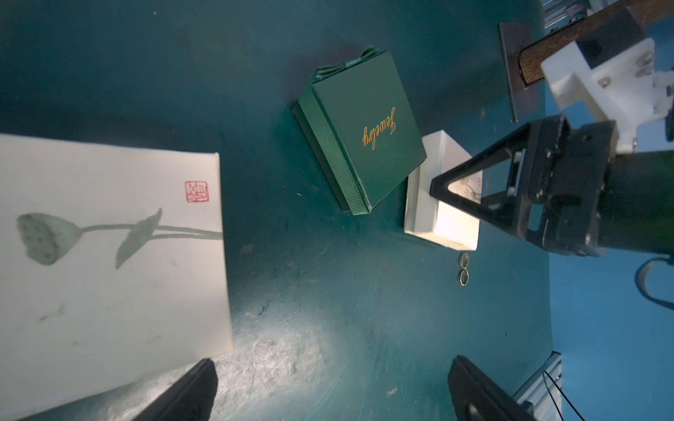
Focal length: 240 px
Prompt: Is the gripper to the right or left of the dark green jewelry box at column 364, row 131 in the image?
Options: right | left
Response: left

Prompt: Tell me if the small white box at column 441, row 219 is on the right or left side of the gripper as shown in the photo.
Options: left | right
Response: right

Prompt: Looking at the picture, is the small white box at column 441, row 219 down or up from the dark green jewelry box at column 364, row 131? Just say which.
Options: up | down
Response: down

